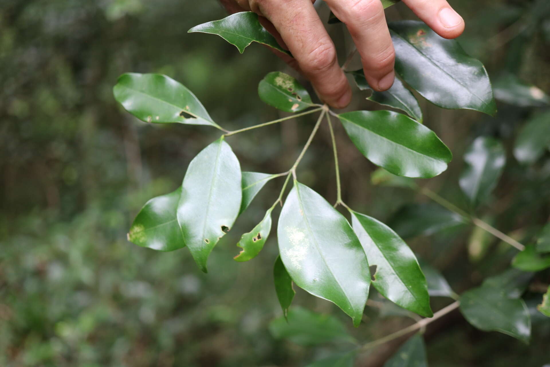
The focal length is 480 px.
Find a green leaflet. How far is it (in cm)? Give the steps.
Location: (323, 252)
Edge pixels: (290, 192), (361, 318)
Apparent size = sqrt((361 - 290)**2 + (318 - 192)**2) = 145 px
Real size ~ 8.7 cm
Depth = focal length * real size / apparent size = 480 * 8.7 / 145 = 28.8 cm
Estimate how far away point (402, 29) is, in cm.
33.5
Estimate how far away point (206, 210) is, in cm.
30.4
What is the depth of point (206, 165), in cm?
31.8
